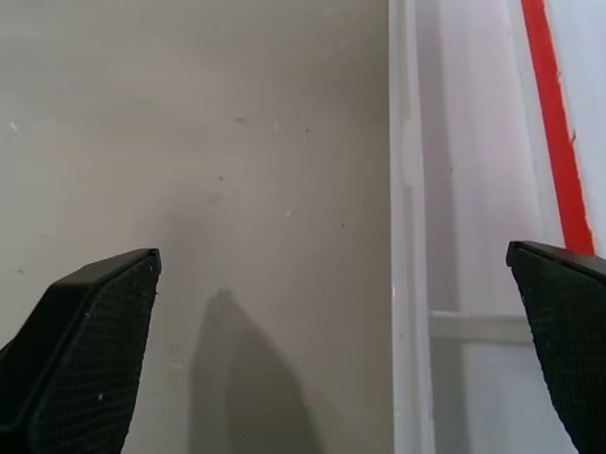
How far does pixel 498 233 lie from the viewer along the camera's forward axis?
12.5cm

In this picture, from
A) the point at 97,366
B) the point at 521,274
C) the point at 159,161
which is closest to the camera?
the point at 97,366

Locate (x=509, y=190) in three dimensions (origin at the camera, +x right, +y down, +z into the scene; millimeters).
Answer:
(52, -9, 132)

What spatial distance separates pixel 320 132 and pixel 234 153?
0.023m

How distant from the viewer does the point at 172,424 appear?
101 millimetres

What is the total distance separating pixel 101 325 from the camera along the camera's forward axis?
2.85 inches

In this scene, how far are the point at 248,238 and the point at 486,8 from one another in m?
0.108

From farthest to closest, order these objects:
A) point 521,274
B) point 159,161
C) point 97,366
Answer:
point 159,161 > point 521,274 > point 97,366

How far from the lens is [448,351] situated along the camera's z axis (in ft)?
0.352

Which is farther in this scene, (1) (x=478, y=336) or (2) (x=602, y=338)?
(1) (x=478, y=336)

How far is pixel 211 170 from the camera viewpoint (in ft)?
0.420

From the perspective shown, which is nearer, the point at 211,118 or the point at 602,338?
the point at 602,338

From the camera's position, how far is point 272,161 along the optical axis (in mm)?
130

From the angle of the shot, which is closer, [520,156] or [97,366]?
[97,366]

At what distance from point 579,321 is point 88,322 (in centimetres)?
7.1

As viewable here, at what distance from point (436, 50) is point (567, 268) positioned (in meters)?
0.090

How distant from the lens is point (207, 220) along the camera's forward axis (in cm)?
12.2

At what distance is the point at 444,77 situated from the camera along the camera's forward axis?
0.146 m

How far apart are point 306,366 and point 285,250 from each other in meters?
0.027

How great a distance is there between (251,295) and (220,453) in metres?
0.032

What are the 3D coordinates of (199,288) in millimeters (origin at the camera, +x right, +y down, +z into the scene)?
(-23, 14, 114)

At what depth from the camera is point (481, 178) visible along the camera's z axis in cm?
13.2

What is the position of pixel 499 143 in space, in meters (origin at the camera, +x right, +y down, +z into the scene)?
(0.052, -0.022, 0.138)
